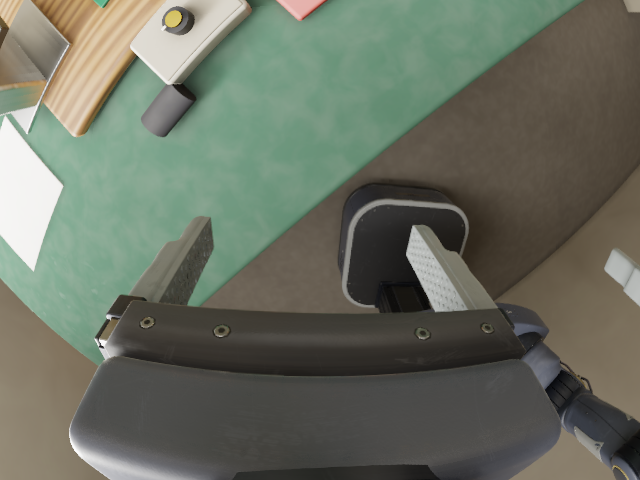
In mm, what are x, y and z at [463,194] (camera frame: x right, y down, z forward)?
(655, -208, 1256)

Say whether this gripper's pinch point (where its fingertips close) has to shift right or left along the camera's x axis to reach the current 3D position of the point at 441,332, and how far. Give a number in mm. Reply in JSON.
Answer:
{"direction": "right", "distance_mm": 36}

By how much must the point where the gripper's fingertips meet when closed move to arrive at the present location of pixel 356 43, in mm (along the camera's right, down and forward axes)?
(54, -267, 186)

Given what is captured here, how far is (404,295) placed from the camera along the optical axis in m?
1.096

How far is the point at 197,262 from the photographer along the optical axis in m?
0.134

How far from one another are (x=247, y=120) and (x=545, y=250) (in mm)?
1791

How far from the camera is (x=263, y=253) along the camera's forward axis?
136.0 cm

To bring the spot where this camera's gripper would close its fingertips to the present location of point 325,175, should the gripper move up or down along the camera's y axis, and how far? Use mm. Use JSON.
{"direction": "up", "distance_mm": 94}

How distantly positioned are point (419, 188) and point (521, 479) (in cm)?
136.6

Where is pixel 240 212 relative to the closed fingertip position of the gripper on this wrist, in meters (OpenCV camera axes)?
(-0.122, -0.041, 0.301)

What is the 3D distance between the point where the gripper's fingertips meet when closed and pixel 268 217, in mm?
319

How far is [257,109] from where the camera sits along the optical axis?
0.390 meters

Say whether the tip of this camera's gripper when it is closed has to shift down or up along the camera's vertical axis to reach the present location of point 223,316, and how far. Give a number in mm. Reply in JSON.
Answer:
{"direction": "down", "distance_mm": 22}

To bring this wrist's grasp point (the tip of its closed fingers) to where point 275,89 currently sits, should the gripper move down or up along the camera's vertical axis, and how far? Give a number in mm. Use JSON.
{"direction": "up", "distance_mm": 206}

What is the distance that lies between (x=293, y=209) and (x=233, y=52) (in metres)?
0.255

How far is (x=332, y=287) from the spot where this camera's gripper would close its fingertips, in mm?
1328

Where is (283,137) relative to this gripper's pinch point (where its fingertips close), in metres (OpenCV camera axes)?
(-0.048, -0.145, 0.248)

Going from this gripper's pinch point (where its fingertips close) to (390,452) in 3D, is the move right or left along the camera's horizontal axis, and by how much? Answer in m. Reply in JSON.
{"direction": "right", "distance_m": 0.017}

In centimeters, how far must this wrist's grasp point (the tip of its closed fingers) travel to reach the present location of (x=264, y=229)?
32.9

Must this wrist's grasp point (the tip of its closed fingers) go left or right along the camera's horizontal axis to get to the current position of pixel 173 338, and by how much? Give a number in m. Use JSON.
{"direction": "left", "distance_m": 0.031}
